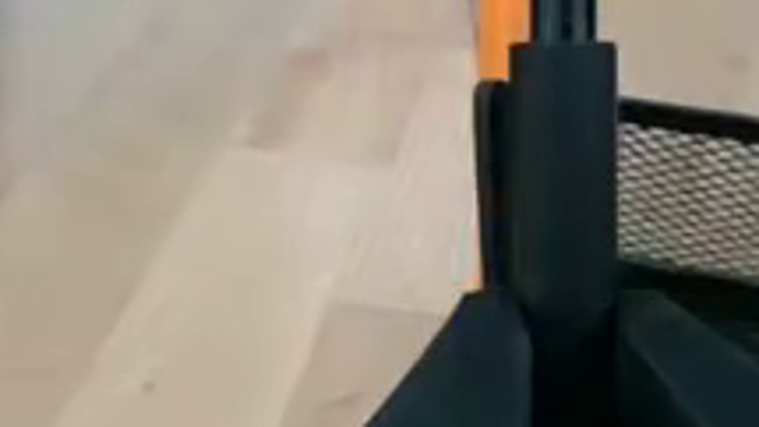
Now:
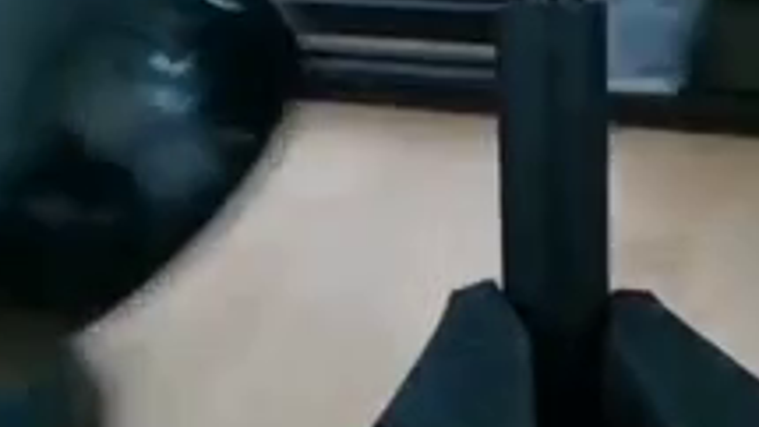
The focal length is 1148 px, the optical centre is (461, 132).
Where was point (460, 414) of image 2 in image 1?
on the gripper
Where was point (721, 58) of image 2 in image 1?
out of view
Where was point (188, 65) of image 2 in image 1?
out of view
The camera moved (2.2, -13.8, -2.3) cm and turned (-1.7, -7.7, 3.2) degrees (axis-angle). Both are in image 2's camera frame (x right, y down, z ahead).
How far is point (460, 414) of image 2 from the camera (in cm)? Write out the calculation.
Match in image 1: it moves with the camera, so can't triangulate
Estimated depth: about 7.9 cm
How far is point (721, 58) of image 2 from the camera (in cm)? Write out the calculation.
Match in image 1: out of view, so can't triangulate
Estimated depth: about 47.2 cm
